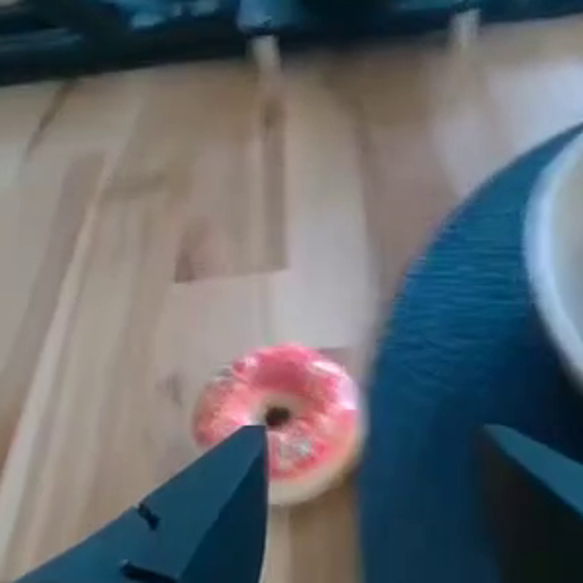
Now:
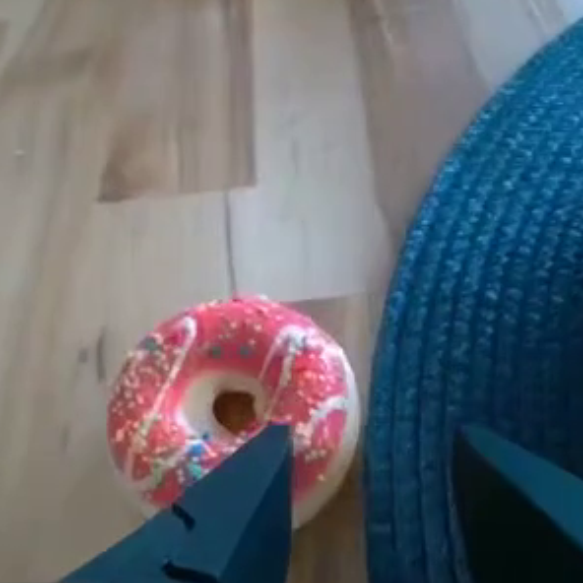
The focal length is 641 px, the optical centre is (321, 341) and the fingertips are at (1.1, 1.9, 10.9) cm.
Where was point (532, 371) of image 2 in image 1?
[476, 394]
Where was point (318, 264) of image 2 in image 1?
[329, 325]
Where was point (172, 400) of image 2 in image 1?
[240, 410]
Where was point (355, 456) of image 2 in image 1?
[357, 452]
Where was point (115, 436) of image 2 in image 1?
[199, 432]
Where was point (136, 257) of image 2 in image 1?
[200, 320]
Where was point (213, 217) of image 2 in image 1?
[256, 292]
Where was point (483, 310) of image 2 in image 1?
[444, 354]
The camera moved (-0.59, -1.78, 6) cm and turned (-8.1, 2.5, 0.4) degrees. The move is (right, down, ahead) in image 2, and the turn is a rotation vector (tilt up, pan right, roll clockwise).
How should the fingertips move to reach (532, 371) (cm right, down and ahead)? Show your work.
In image 1: (476, 394)
Lens distortion: small
Corrected for the turn = (476, 394) rotated by (8.1, -2.5, -0.4) degrees = (446, 302)
Disparity in x = 446 - 532 = -86 px
Pixels from centre = 446 - 321 = 125 px
Depth = (focal length * move right - pixels from centre * move ahead) / disparity = (641 * (-0.59) - 125 * 6) / (-86) = (-378.19 - 750) / (-86) = -1128.19 / (-86) = 13.1 cm
Right of the camera = (x - centre x) * depth / focal length = (532 - 321) * 13.1 / 641 = 4.3 cm
Down from the camera = (y - centre y) * depth / focal length = (371 - 341) * 13.1 / 641 = 0.6 cm
Offset = (right, down, depth) - fingertips = (4.3, 0.6, 13.1) - (1.1, 1.9, 10.9) = (3.2, -1.3, 2.2) cm
Would the fingertips close on that exact spot? no
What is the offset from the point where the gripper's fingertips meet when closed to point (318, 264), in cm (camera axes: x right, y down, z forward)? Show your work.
In image 1: (329, 325)
Lens distortion: small
Corrected for the turn = (329, 325) rotated by (8.1, -2.5, -0.4) degrees = (300, 233)
Disparity in y = 233 - 264 = -31 px
Pixels from centre = 233 - 341 = -108 px
Depth = (focal length * move down - pixels from centre * move ahead) / disparity = (641 * (-1.78) - (-108) * 6) / (-31) = (-1140.98 - (-648)) / (-31) = -492.98 / (-31) = 15.9 cm
Right of the camera = (x - centre x) * depth / focal length = (318 - 321) * 15.9 / 641 = -0.1 cm
Down from the camera = (y - centre y) * depth / focal length = (264 - 341) * 15.9 / 641 = -1.9 cm
Offset = (right, down, depth) - fingertips = (-0.1, -1.9, 15.9) - (1.1, 1.9, 10.9) = (-1.2, -3.8, 5.0) cm
Would the fingertips close on that exact spot? no
